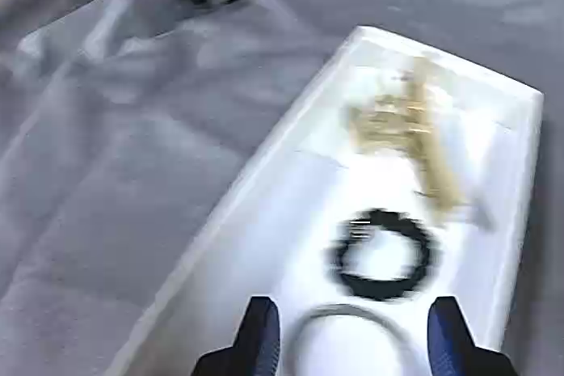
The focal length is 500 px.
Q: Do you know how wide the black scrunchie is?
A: 0.050 m or so.
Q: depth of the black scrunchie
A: Approximately 0.269 m.
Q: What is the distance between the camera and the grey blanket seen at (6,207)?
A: Depth: 0.245 m.
